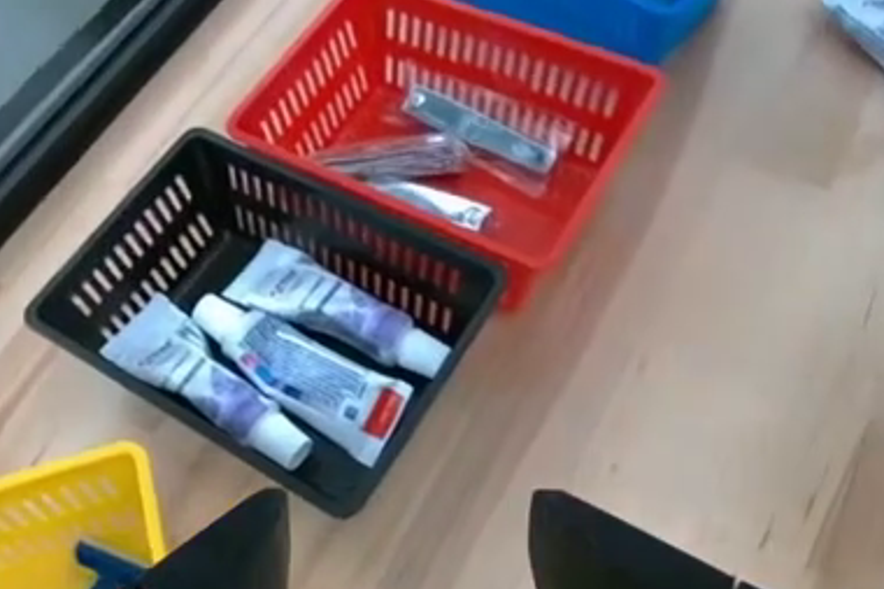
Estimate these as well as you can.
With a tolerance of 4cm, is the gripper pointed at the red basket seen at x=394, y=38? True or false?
false

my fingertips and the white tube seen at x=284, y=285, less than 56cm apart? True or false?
true

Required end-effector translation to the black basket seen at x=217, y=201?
left: 7.0cm, up: 2.2cm and forward: 25.7cm

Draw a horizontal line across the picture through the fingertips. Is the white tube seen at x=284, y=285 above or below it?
above

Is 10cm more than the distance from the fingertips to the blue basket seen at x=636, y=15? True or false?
false

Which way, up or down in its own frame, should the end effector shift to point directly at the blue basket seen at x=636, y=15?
up

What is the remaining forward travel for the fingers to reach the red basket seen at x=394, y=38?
30.4cm

